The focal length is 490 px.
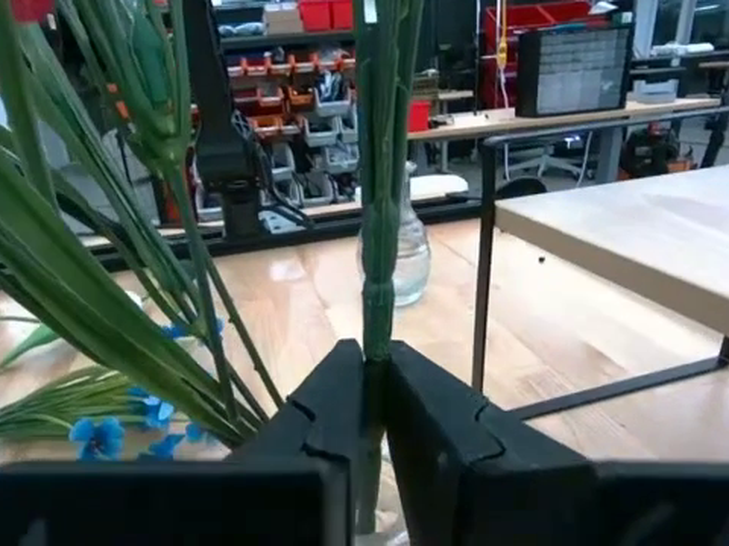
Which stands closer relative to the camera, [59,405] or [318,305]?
[59,405]

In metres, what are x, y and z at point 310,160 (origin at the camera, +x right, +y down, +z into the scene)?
(-0.255, -0.524, 2.275)

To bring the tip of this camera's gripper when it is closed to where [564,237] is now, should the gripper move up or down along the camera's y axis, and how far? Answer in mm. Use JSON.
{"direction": "up", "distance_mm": 34}

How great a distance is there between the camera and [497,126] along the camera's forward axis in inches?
92.87

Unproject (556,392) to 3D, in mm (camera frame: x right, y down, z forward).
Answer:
(132, 83, 353)

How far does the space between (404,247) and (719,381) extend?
0.252 meters

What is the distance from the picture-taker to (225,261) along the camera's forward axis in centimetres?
63.2

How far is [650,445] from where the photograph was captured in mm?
303

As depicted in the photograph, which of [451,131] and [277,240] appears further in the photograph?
[451,131]

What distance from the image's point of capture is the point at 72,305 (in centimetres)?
7.5

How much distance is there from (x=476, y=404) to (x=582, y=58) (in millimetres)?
2703

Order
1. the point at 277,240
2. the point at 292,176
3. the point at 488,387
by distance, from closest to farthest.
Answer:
the point at 488,387 < the point at 277,240 < the point at 292,176

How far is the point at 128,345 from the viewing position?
8.1 centimetres

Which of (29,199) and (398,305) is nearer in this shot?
(29,199)

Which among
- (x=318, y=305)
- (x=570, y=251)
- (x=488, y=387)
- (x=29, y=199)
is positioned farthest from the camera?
(x=318, y=305)

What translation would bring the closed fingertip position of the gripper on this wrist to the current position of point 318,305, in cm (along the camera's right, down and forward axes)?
(-4.9, 1.4, 39.0)

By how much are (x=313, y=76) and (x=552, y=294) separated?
1893mm

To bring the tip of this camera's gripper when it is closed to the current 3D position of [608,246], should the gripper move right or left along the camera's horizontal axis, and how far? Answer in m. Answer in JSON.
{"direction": "right", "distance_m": 0.091}

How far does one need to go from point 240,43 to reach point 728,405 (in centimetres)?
211.1

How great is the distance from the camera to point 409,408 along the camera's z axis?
8.3 centimetres

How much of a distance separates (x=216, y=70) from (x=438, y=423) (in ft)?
1.908

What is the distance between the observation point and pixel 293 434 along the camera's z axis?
0.209ft

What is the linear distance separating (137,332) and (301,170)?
2278mm

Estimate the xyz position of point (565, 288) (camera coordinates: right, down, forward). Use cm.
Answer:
(19.7, 1.6, 50.5)

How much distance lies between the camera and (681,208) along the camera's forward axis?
0.235 meters

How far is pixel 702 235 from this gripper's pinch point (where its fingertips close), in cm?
16.3

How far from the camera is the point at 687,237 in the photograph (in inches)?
7.94
